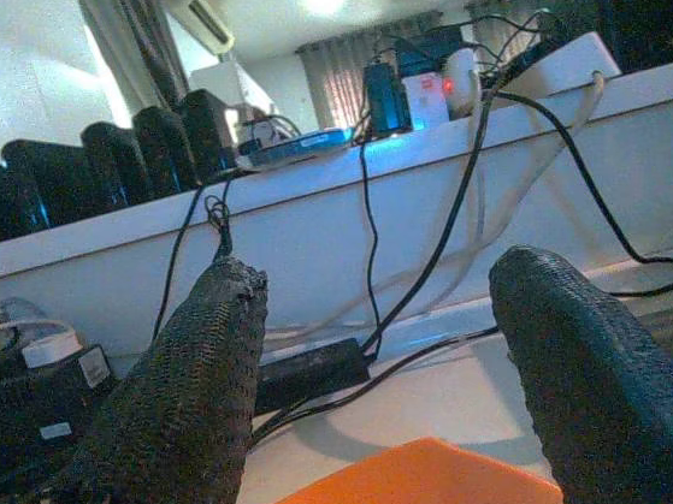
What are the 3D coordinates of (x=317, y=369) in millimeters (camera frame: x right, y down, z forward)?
(-20, 123, 509)

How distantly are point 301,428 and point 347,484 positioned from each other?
20.5 centimetres

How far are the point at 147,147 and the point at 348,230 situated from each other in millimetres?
266

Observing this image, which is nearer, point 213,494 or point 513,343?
point 213,494

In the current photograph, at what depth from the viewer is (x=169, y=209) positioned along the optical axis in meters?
0.523

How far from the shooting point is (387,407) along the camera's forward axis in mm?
456

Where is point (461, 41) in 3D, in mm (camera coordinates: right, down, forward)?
(141, -238, 543)

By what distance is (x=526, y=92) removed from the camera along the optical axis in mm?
506

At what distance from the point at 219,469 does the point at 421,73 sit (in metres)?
0.560

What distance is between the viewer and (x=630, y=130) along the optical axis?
49.7 cm

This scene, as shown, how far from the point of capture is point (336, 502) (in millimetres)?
251

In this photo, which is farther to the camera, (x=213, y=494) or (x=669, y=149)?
(x=669, y=149)

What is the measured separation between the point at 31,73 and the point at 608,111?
952mm

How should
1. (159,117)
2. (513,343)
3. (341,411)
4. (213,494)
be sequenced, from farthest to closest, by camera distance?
(159,117), (341,411), (513,343), (213,494)

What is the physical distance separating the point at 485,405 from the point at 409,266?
0.167m

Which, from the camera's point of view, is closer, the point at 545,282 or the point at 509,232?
the point at 545,282

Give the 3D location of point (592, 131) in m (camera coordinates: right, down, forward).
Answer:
(0.268, -0.126, 0.502)

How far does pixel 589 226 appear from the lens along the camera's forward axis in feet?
1.710

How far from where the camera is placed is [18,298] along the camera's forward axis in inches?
22.55

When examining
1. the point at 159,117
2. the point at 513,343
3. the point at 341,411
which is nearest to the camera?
the point at 513,343

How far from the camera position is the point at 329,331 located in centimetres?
54.7

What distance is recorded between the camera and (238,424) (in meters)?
0.080

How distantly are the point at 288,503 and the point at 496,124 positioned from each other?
401 millimetres
